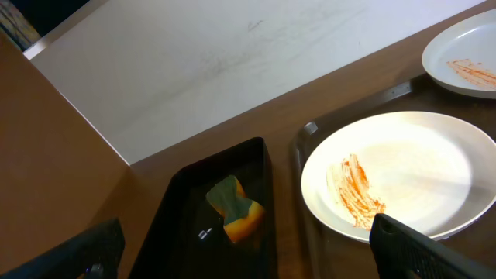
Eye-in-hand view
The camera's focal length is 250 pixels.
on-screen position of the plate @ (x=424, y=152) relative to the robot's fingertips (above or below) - above
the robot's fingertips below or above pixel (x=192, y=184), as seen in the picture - below
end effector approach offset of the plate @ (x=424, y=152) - 7 inches
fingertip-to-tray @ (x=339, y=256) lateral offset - right by 3 inches
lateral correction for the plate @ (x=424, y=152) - right
